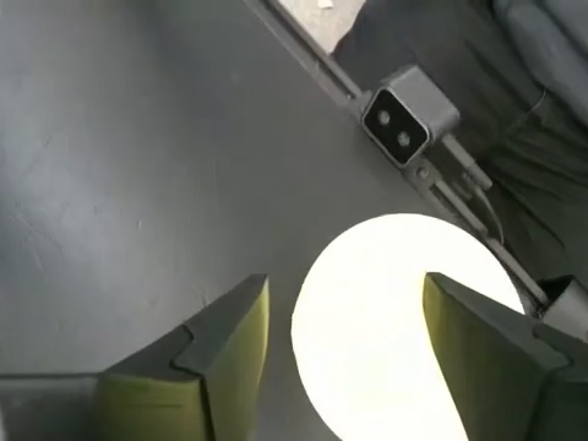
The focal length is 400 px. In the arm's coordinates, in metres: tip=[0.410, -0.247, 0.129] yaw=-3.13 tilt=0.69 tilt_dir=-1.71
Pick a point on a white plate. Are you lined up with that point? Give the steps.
White plate: at (401, 321)
Going straight down, the gripper lands at: (330, 308)
Gap right in the image ≈ 0.025 m
Gap up in the image ≈ -0.004 m
Image right, in the arm's axes = (cos(yaw), sin(yaw)) = (cos(-3.13), sin(-3.13)) = (-1.000, -0.012)
Image up, in the arm's axes = (-sin(yaw), cos(yaw)) = (0.012, -1.000)
Move = gap right · image right + gap up · image up = 0.025 · (-1.000, -0.012) + (-0.004) · (0.012, -1.000) = (-0.025, 0.004) m
Target = tip + move = (0.410, -0.247) + (-0.025, 0.004) = (0.385, -0.243) m
Length of the move = √((-0.025)² + 0.004²) = 0.025 m
Lined up (within 0.02 m)? 0.025 ≥ 0.02, so no
